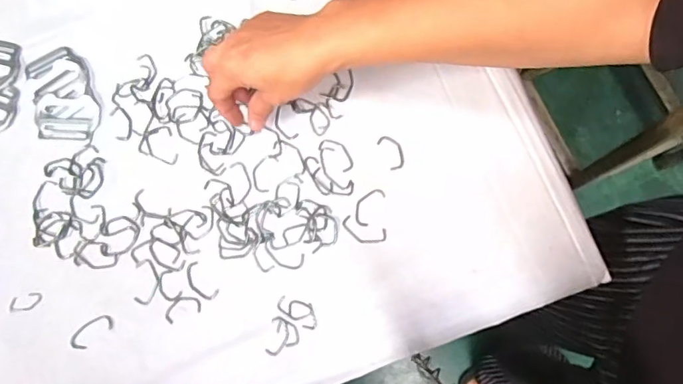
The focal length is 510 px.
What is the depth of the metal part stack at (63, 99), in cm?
46.8
